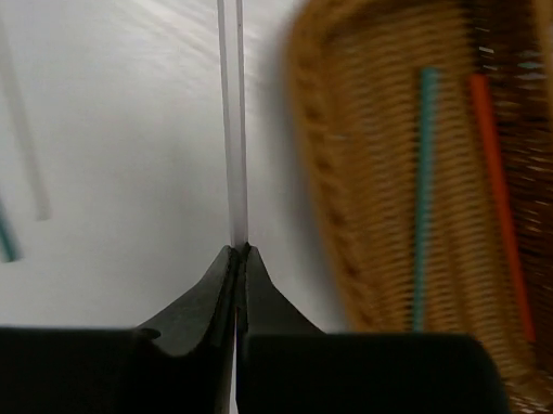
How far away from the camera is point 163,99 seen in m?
0.24

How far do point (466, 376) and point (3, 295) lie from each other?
0.945 ft

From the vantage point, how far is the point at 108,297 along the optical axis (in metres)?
0.26

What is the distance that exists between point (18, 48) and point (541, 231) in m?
0.32

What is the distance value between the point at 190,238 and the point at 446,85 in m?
0.18

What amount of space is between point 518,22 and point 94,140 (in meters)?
0.23

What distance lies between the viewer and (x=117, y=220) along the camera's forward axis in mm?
252

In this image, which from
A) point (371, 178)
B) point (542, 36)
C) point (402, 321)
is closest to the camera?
point (542, 36)

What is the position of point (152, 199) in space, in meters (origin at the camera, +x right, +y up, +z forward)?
(-0.075, 0.004, 0.253)

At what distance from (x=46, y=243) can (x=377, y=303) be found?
0.21m

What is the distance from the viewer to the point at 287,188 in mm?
264

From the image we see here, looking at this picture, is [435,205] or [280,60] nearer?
[280,60]

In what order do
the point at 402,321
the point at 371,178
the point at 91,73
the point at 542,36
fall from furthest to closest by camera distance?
the point at 402,321, the point at 371,178, the point at 91,73, the point at 542,36

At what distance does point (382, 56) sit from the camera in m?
0.25

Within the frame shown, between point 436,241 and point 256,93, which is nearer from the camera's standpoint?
point 256,93

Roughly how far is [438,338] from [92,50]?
24.8 centimetres

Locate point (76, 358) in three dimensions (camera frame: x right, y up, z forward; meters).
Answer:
(-0.015, -0.012, 0.032)

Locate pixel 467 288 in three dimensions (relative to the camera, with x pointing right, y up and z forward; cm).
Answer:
(12.9, -5.5, 29.1)

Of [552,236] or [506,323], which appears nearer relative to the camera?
[552,236]

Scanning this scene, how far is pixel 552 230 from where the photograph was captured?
246 mm

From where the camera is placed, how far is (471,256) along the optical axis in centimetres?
28.6

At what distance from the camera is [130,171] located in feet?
0.81

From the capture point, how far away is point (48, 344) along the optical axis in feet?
0.11
